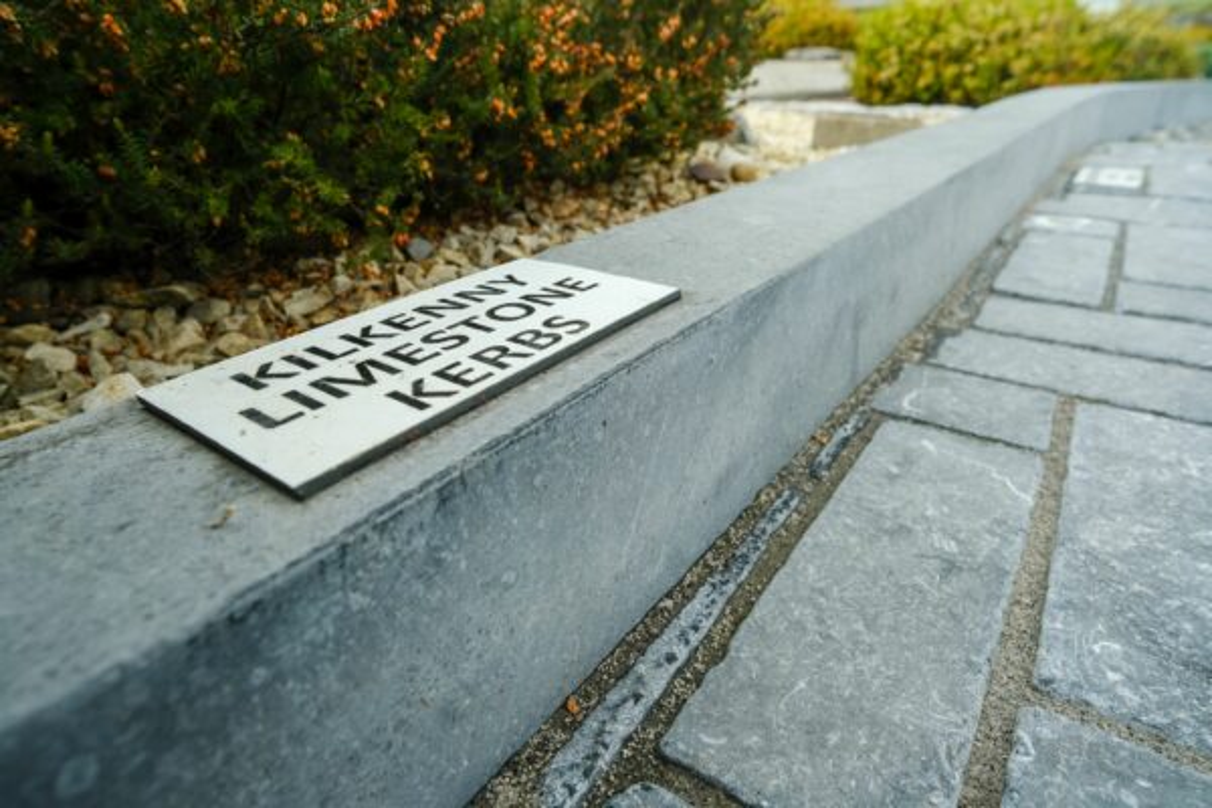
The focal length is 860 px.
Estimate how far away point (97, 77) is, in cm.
60.1
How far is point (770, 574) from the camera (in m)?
0.591
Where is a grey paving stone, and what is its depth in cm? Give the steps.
Pixel: (970, 405)
Endpoints: (883, 388), (1051, 421)
Span in the image = √((1051 - 883)² + (421 - 388)²) = 171 px
True span ≈ 15.8 cm
Distance from the camera = focal length × true span / span in the image = 860 × 15.8 / 171 = 79.5 cm
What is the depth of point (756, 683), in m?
0.511
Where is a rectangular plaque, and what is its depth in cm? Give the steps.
Pixel: (398, 370)
Endpoints: (180, 427), (673, 289)
Span in the image = √((673 - 180)² + (427 - 289)²) = 512 px
True span ≈ 27.4 cm
Distance from the camera = focal length × true span / span in the image = 860 × 27.4 / 512 = 46.0 cm
